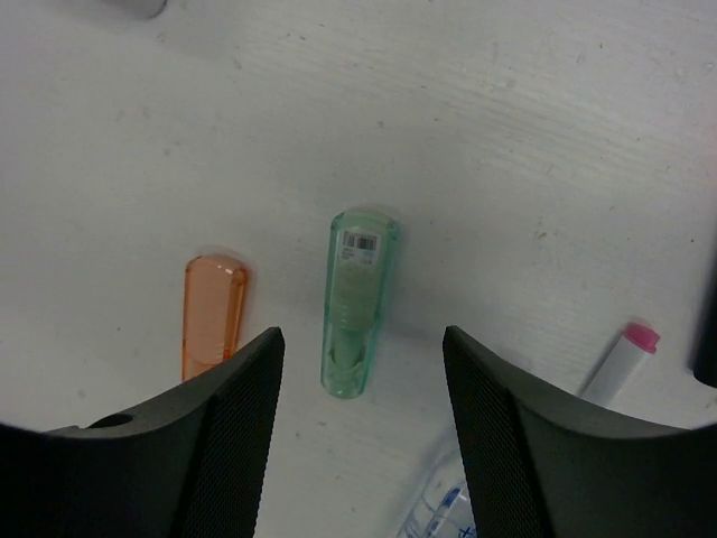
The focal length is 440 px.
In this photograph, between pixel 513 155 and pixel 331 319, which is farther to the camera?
pixel 331 319

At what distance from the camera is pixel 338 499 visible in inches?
8.97

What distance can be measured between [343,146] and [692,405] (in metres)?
0.182

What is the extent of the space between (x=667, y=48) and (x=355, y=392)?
0.181 m

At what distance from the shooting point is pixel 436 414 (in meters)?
0.205

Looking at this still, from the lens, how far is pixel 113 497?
0.055 m

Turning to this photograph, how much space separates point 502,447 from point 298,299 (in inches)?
5.15

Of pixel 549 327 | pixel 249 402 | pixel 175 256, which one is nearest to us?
pixel 249 402

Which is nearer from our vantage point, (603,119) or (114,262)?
(603,119)

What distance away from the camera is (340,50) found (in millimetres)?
169

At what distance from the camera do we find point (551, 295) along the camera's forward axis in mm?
181

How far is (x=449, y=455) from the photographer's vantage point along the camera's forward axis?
0.685 feet

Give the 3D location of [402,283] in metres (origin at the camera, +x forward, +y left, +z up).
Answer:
(0.190, -0.015, -0.003)

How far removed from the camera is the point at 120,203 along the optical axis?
0.664ft

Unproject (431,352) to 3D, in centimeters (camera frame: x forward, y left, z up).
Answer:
(19.7, -2.9, -3.4)

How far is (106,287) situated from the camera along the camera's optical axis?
21.6cm

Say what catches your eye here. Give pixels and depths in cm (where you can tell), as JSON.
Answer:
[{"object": "pink-tipped pen", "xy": [623, 362], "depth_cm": 17.7}, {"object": "clear green highlighter", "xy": [360, 300]}]

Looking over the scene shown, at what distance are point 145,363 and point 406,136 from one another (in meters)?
0.172
